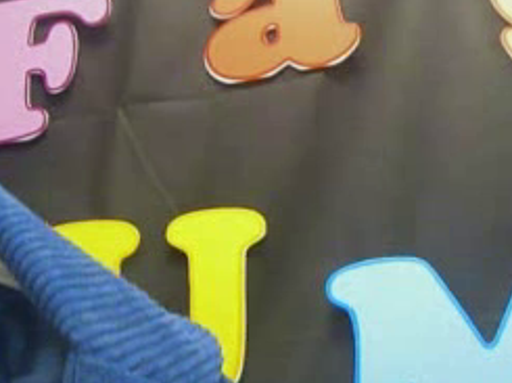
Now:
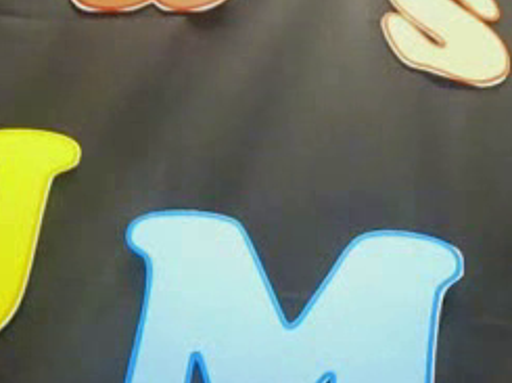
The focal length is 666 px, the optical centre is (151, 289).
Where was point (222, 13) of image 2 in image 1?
[355, 62]
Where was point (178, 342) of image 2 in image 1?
[393, 379]
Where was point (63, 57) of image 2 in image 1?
[221, 132]
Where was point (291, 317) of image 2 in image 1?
[489, 337]
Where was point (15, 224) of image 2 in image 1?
[222, 301]
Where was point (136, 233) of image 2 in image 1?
[335, 288]
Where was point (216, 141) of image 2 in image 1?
[382, 186]
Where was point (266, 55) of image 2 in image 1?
[405, 94]
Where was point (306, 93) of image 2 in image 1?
[451, 123]
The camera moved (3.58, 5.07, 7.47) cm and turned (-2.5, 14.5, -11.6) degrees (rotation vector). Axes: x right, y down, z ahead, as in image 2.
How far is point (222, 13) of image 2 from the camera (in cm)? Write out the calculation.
In image 1: (355, 62)
Lens distortion: too large to triangulate
Depth ≈ 75.1 cm
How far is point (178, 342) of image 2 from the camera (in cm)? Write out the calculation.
In image 1: (393, 379)
Lens distortion: too large to triangulate
Depth ≈ 63.8 cm
